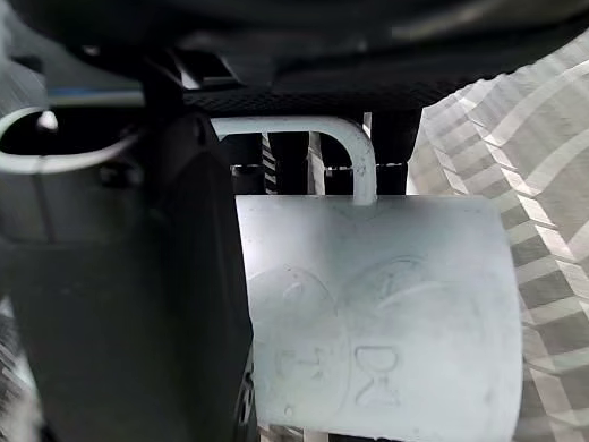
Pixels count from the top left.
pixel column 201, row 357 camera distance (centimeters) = 5
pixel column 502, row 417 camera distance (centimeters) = 7
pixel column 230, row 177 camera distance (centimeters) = 6
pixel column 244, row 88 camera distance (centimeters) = 7
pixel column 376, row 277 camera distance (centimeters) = 8
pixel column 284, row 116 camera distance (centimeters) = 8
